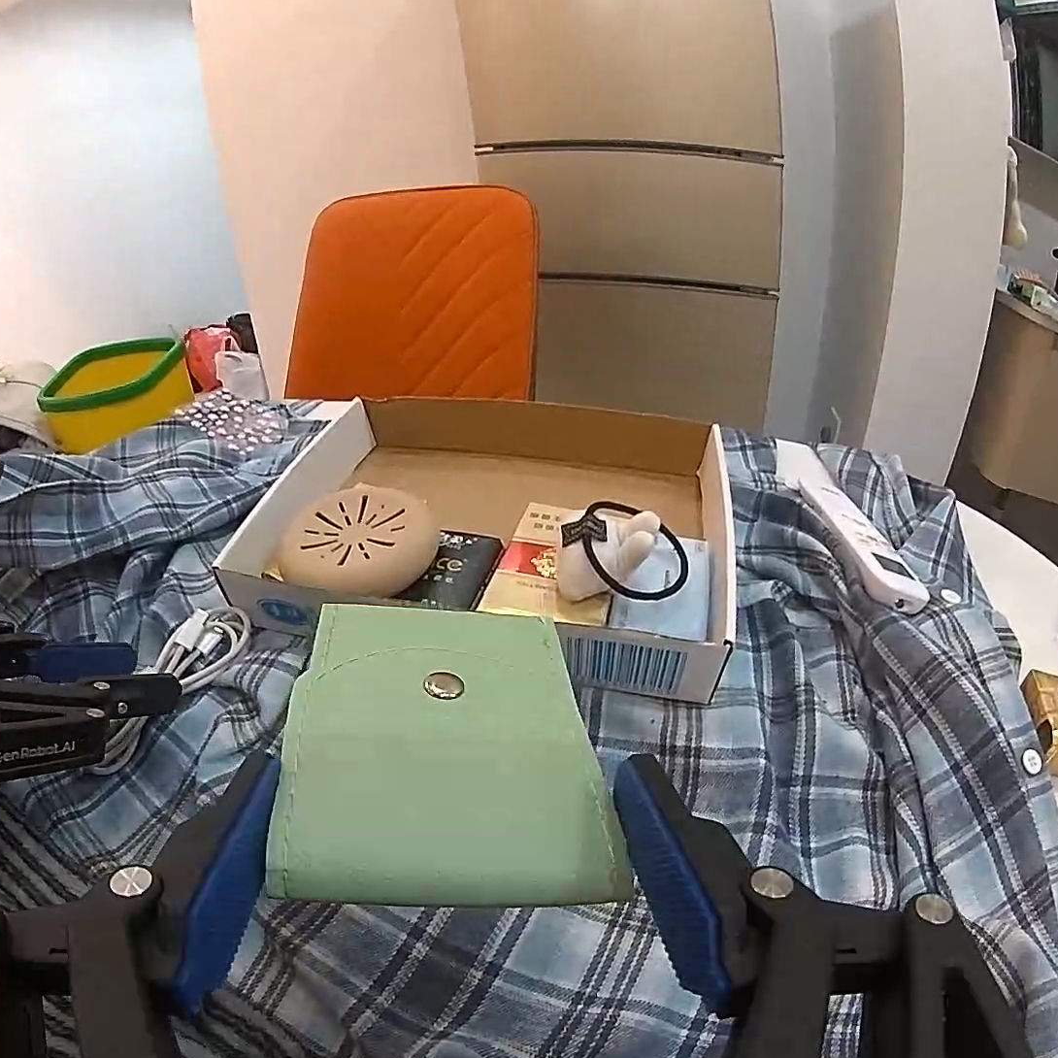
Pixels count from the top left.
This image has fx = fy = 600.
Between the white remote and the green pouch, the lens is nearest to the green pouch.
In reality, the green pouch is 0.068 metres wide.
The photo places the cardboard box at pixel <470, 457> at a depth of 0.390 metres.
